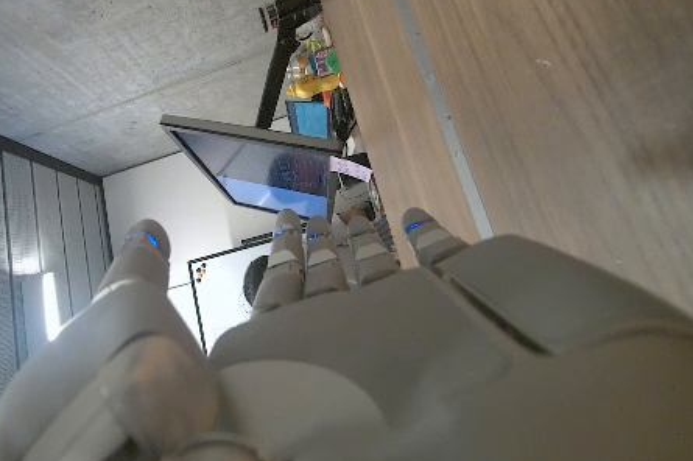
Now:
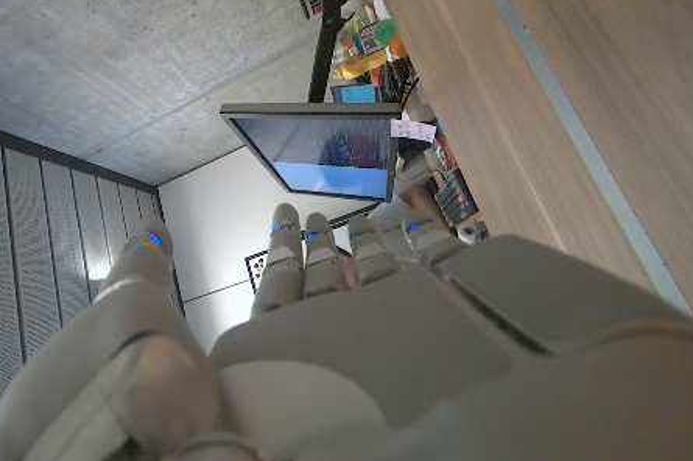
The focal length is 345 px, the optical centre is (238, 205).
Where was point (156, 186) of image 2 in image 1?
[101, 176]
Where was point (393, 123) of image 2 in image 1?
[332, 160]
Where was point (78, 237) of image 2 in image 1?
[4, 227]
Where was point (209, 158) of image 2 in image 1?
[159, 153]
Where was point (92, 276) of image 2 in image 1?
[17, 271]
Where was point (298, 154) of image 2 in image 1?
[243, 173]
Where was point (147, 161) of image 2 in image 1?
[91, 150]
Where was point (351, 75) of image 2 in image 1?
[304, 94]
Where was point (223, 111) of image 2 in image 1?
[167, 123]
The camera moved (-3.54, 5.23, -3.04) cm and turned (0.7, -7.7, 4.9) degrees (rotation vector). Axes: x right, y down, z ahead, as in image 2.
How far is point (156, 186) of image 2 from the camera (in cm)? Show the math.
In image 1: (101, 176)
Lens distortion: small
Corrected for the turn = (101, 176) rotated by (-0.7, 7.7, -4.9) degrees = (151, 191)
Disparity in x = 151 − 156 = -5 px, too small to triangulate
Estimated depth ≈ 276.5 cm
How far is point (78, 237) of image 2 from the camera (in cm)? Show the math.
In image 1: (4, 227)
Lens distortion: small
Corrected for the turn = (4, 227) rotated by (-0.7, 7.7, -4.9) degrees = (69, 246)
Disparity in x = 69 − 78 = -9 px, too small to triangulate
Estimated depth ≈ 183.1 cm
